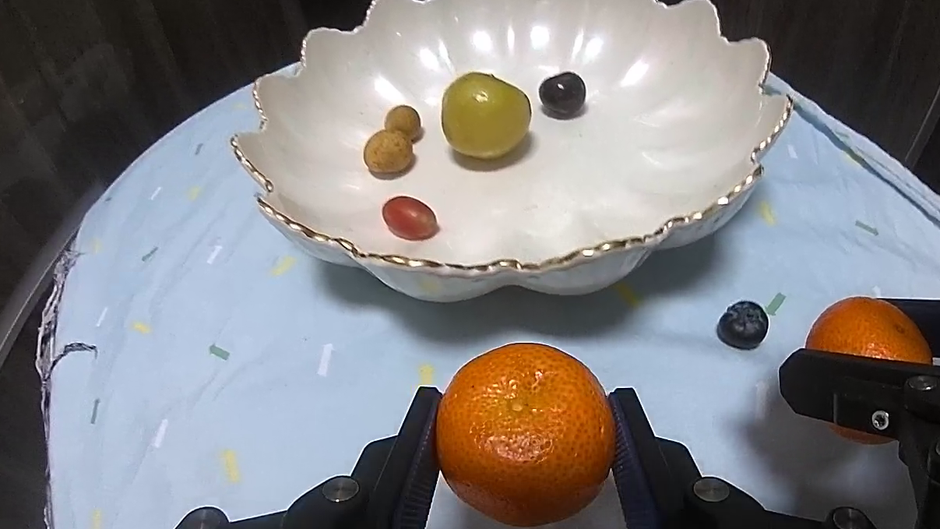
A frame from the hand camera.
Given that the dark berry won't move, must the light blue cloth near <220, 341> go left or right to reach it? Right
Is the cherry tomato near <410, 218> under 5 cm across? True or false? True
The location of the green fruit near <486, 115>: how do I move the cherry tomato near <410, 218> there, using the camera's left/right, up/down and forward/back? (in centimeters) Right 3.4 cm, up 5.4 cm, forward 1.1 cm
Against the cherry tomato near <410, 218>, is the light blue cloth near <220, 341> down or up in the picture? Down
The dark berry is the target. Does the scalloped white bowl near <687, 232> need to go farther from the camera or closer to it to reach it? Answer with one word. Farther
